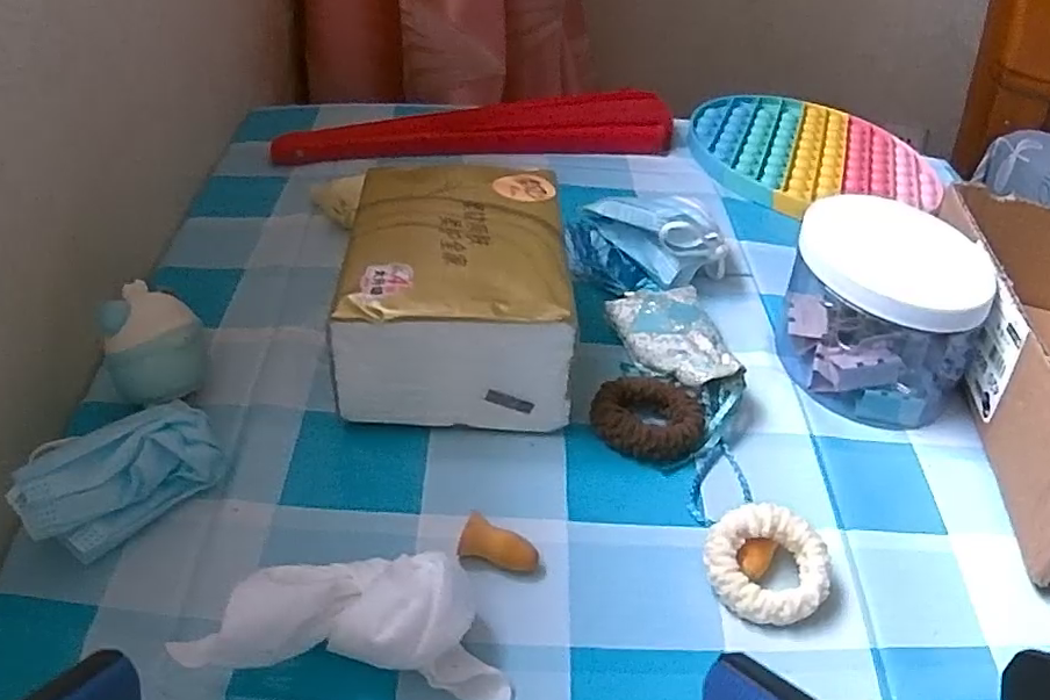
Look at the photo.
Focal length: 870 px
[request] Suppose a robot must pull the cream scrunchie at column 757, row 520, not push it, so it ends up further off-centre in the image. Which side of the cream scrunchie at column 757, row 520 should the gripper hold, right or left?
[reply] Right.
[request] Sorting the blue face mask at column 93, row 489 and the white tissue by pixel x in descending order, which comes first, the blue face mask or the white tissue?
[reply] The white tissue.
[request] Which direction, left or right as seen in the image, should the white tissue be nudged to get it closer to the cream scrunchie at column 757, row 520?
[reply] Right.
